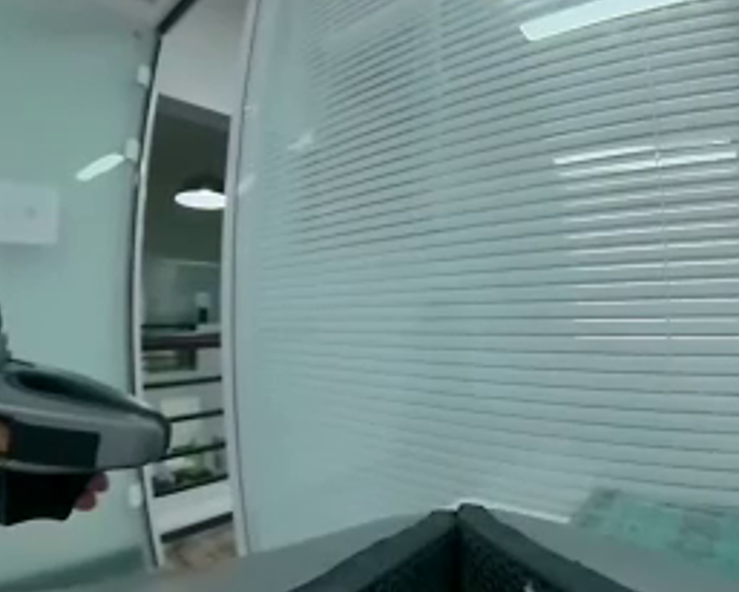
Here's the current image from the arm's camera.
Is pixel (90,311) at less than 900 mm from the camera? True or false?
False.

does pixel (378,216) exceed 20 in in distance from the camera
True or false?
True.

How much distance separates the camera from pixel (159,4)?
176.6 cm.

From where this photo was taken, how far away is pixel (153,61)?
180.9 cm.

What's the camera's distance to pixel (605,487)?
45.1 cm.

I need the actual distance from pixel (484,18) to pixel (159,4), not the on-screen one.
189.2 cm.

